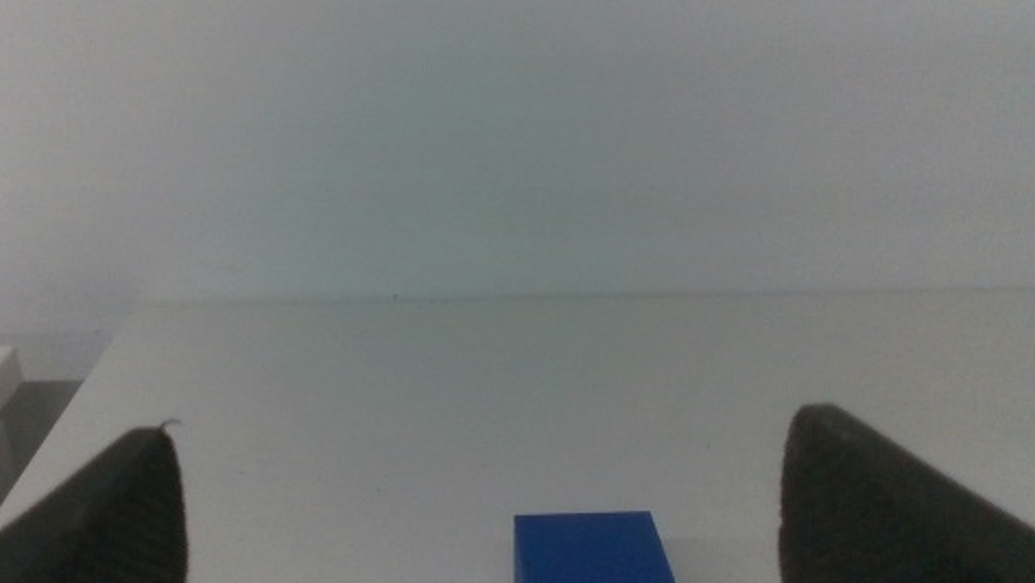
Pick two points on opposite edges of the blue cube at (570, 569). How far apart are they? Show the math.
Real size ~ 5.3 cm
Opposite edges: (514, 569), (671, 569)
Apparent size = 671 - 514 = 157 px
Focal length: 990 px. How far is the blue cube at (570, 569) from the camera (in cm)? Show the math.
Distance = focal length * real size / apparent size = 990 * 5.3 / 157 = 33.4 cm
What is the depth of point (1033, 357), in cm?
56.8
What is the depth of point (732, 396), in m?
0.54
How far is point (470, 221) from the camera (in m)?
0.64
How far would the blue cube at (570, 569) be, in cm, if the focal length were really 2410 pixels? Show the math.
Distance = focal length * real size / apparent size = 2410 * 5.3 / 157 = 81.4 cm
